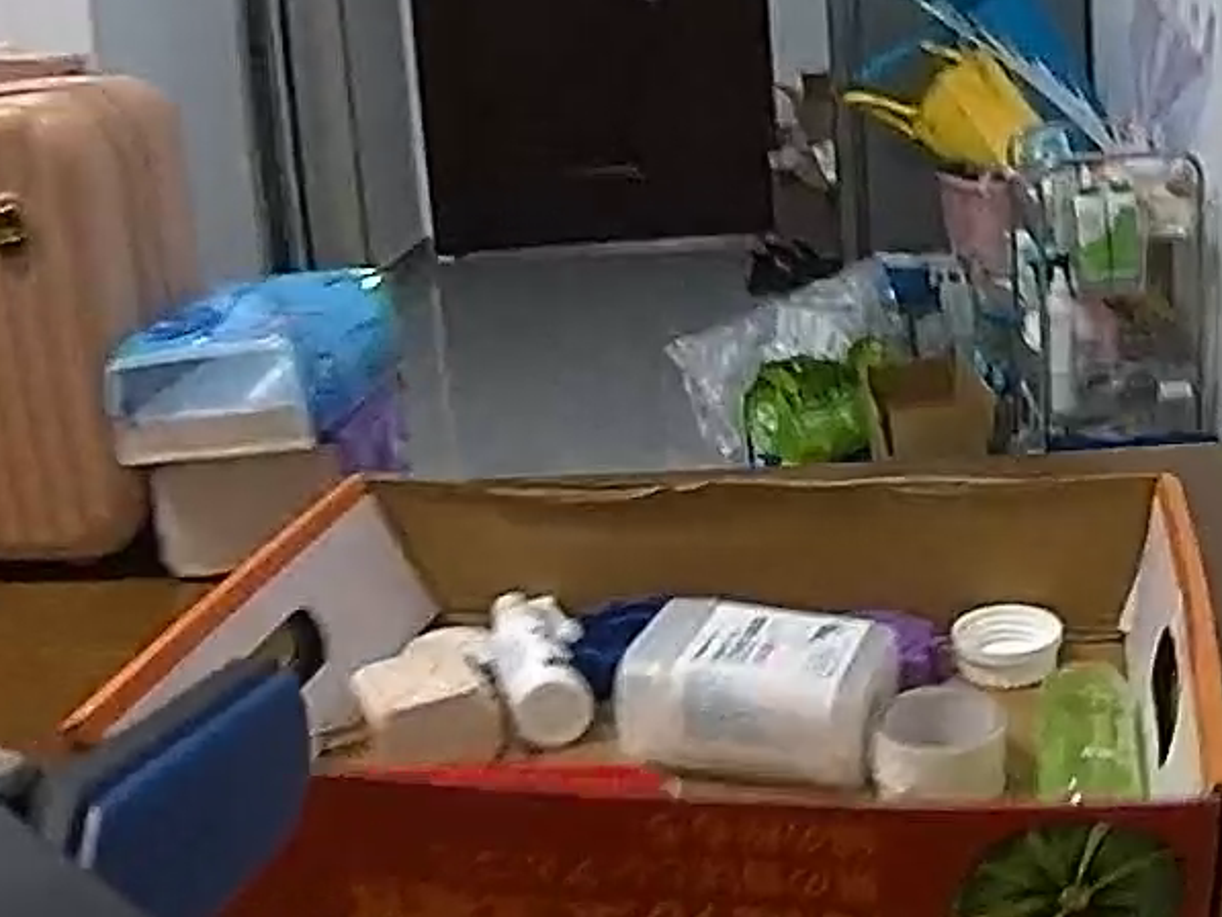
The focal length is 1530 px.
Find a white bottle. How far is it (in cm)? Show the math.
Location: (752, 690)
Edges: (616, 676), (882, 711)
Apparent size = √((882 − 616)² + (711 − 676)²) = 268 px
Physical size ≈ 8.7 cm
Distance from the camera = focal length × physical size ÷ apparent size = 1530 × 8.7 ÷ 268 = 49.7 cm
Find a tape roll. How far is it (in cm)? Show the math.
Location: (940, 741)
Edges: (873, 741), (1010, 741)
Apparent size = 1010 − 873 = 137 px
Physical size ≈ 4.3 cm
Distance from the camera = focal length × physical size ÷ apparent size = 1530 × 4.3 ÷ 137 = 48.0 cm
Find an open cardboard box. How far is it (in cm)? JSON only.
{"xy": [711, 911], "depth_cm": 37.4}
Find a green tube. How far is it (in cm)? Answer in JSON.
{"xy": [1083, 727], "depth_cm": 46.1}
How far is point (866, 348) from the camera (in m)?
2.86
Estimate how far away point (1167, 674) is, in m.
0.46
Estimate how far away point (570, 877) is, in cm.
37.7
